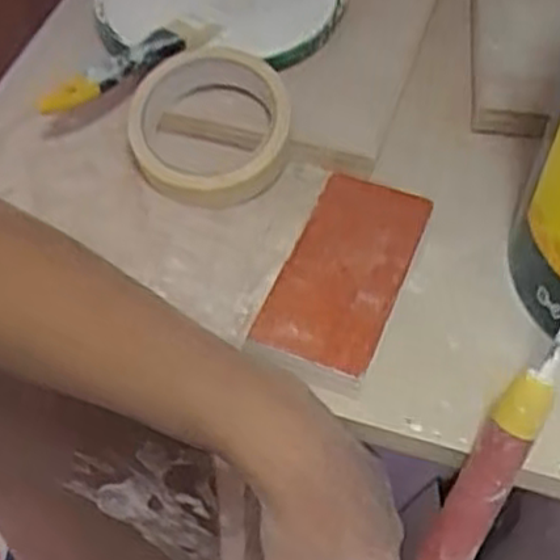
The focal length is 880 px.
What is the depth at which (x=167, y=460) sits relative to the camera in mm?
542

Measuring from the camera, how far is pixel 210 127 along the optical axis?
535 mm

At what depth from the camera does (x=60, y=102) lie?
1.627 feet

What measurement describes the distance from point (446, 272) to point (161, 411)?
187 mm

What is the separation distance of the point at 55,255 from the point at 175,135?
14.3cm

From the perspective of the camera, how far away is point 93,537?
678 millimetres

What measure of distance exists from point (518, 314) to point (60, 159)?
11.21 inches

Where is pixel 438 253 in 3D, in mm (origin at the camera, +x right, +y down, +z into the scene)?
(91, -15, 507)

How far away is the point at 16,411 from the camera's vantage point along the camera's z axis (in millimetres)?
549

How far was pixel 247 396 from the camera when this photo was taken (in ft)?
1.324

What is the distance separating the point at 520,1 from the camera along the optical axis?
2.001 ft

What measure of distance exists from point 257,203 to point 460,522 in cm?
20.9

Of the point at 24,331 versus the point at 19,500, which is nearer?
the point at 24,331

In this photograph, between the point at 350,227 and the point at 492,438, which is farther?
the point at 350,227

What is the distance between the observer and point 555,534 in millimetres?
1387

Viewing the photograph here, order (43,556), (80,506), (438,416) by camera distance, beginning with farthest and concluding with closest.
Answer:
(43,556)
(80,506)
(438,416)

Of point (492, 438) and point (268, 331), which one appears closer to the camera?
point (492, 438)

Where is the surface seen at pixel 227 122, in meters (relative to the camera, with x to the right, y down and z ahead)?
(-0.032, -0.094, 0.533)

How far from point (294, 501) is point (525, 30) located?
37.2 centimetres

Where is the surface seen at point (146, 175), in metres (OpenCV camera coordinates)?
(-0.079, -0.062, 0.518)

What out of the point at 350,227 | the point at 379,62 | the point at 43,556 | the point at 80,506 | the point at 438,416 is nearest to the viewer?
the point at 438,416

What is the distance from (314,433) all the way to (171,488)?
198 mm

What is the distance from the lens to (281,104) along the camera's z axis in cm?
51.4
